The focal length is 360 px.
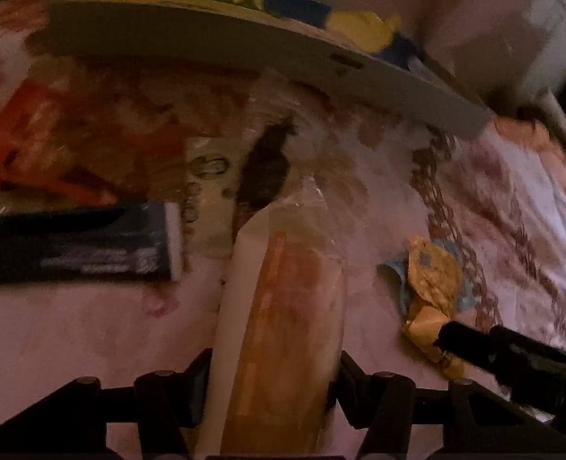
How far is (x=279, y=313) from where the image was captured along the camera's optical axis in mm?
117

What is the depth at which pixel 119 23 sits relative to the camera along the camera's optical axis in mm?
148

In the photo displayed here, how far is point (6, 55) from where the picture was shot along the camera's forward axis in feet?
0.53

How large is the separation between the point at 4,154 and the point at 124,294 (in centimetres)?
10.2

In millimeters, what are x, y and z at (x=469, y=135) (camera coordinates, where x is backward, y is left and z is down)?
(-273, -161, -86)

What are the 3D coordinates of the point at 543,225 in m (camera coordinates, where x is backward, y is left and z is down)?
(-0.430, -0.389, -0.021)

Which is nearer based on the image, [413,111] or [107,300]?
[107,300]

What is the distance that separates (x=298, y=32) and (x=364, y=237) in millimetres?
146

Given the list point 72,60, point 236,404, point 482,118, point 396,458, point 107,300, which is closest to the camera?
point 396,458

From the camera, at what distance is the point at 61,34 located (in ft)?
0.46

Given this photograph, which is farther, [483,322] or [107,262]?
[483,322]

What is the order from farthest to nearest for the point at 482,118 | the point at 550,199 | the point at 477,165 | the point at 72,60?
1. the point at 550,199
2. the point at 477,165
3. the point at 482,118
4. the point at 72,60

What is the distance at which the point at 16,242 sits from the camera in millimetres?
136

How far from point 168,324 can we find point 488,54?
840mm

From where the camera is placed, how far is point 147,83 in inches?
8.24

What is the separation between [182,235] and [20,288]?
9.3cm

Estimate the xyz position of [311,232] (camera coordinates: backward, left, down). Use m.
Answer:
(-0.135, -0.011, 0.001)

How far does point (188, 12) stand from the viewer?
15.5 cm

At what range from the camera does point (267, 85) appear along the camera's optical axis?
0.20m

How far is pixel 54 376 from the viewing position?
120 millimetres

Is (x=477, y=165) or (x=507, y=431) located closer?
(x=507, y=431)

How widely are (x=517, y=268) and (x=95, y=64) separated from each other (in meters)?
0.42

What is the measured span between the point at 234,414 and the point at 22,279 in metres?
0.12
